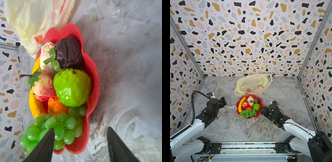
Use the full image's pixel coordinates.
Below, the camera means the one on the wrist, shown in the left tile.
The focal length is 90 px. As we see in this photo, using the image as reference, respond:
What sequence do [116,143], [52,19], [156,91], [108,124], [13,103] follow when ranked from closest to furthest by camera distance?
[116,143] < [156,91] < [108,124] < [52,19] < [13,103]

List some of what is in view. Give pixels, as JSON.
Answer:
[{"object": "plate", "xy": [93, 78]}]

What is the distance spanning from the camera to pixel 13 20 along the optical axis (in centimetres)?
29.0

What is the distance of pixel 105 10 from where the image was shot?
166mm

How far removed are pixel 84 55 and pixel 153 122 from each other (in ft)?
0.408

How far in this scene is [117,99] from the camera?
14.9 cm

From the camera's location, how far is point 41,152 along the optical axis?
2.57 inches

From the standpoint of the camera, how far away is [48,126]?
0.142 metres

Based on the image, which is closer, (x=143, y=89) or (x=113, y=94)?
(x=143, y=89)

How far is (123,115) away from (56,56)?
0.143 m

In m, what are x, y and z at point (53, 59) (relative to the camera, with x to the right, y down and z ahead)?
(-0.049, -0.036, 0.162)

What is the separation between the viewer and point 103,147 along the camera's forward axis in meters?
0.167

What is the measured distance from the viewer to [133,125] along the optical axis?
0.133 meters

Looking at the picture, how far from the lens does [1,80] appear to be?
63.4cm

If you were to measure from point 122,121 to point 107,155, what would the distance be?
0.067 m

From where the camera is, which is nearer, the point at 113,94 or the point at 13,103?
the point at 113,94

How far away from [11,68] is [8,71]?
3.1cm

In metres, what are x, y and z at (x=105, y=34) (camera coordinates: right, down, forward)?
(0.044, -0.080, 0.167)
